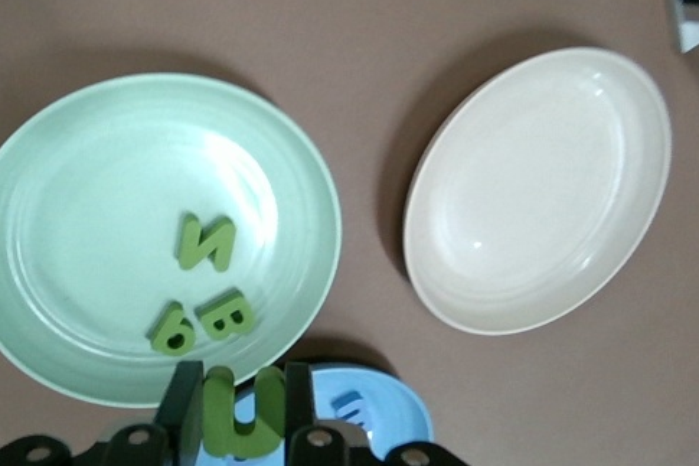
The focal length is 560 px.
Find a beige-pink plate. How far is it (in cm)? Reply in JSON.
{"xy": [541, 189], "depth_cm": 38.2}
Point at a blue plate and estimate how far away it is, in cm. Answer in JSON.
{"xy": [397, 406], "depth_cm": 40.9}
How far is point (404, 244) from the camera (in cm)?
33.7
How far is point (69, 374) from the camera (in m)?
0.316
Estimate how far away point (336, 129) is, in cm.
32.7
